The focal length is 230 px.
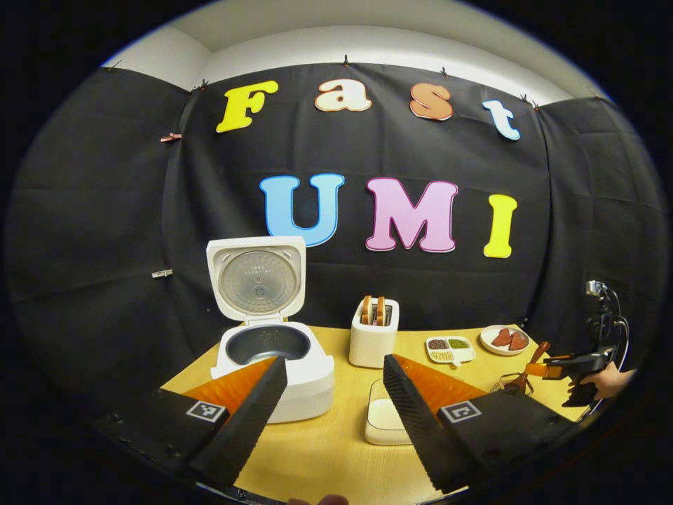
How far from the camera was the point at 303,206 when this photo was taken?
2.768 feet

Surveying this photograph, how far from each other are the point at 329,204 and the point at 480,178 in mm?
631

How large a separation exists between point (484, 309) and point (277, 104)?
1.39 m

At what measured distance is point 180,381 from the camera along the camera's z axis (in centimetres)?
41.1

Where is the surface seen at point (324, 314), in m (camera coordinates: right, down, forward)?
(-0.047, 0.292, 0.895)

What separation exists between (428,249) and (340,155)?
1.747 ft

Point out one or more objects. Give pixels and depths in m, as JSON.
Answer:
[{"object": "white rice cooker", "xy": [308, 381], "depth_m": 0.306}]

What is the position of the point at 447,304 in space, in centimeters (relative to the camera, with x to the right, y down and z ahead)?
(46.1, 23.9, 82.5)

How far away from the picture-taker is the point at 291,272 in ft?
1.82

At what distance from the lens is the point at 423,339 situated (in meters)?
0.71

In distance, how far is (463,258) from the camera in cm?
79.2

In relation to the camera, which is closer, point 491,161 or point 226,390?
point 226,390

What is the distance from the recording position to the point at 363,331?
551mm

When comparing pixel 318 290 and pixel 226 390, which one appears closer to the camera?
pixel 226 390

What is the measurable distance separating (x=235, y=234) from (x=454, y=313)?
998mm

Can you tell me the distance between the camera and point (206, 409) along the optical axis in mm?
57

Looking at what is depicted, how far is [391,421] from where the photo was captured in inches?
12.74

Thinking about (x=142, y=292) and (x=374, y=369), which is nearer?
(x=374, y=369)
